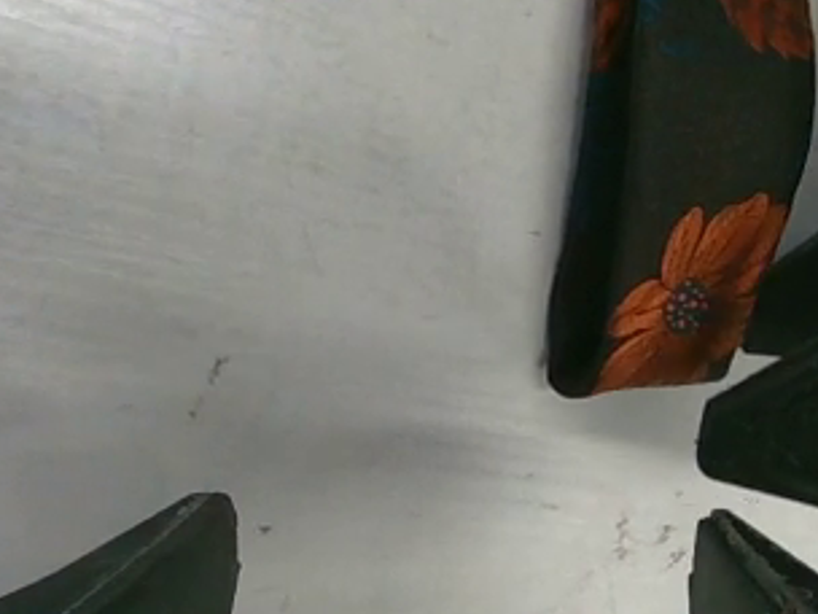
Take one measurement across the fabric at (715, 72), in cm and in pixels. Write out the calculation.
Real size ≈ 3.8 cm
Edges: (590, 59), (814, 83)
Size in pixels = √((814 - 590)² + (83 - 59)²) = 225 px
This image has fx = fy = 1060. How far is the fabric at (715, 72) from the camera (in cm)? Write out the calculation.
Depth = focal length × real size / size in pixels = 1060 × 3.8 / 225 = 17.9 cm
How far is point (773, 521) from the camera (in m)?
0.249
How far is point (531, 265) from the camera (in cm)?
19.6
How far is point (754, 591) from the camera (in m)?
0.110
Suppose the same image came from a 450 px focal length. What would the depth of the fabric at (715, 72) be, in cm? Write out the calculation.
Depth = focal length × real size / size in pixels = 450 × 3.8 / 225 = 7.6 cm
